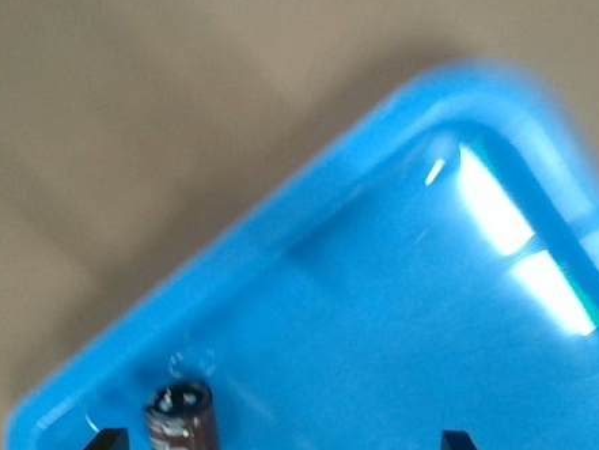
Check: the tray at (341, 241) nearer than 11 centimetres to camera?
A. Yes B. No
B
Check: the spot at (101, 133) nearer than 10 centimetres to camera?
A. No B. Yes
A
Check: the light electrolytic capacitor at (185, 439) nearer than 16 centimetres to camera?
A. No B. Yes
A
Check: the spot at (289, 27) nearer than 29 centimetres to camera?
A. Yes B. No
A
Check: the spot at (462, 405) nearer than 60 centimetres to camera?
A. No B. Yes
B
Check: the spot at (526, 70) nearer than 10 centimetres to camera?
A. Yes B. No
B
